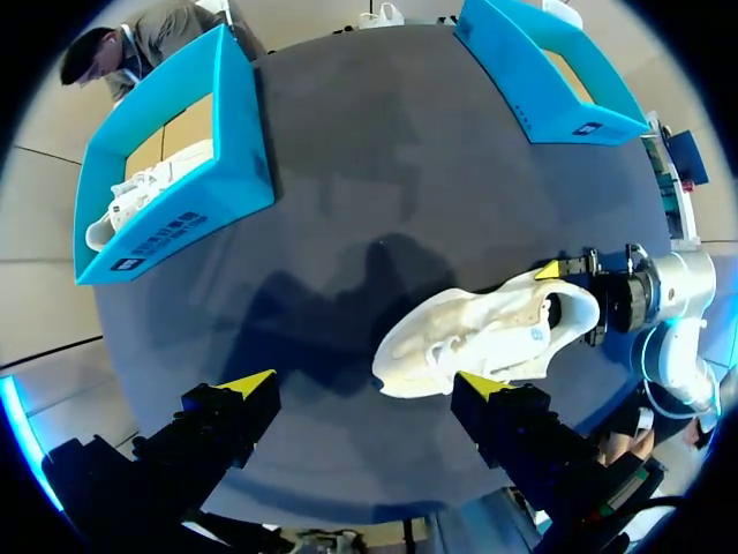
As seen in the photo, which lies farther from the camera: the sneaker seen at [483, 335] or point [272, 464]? point [272, 464]
As seen in the photo, which lies farther from the camera: point [401, 188] or point [442, 371]? point [401, 188]
Estimate the camera's range to point [231, 234]. 30.1 centimeters
Not the pixel distance, the real one: how far is the sneaker seen at [483, 335] from point [442, 371]? 5.4 centimeters
Taking 50 centimeters as the threshold, is point [276, 111] beyond it from the camera? Yes or no? no
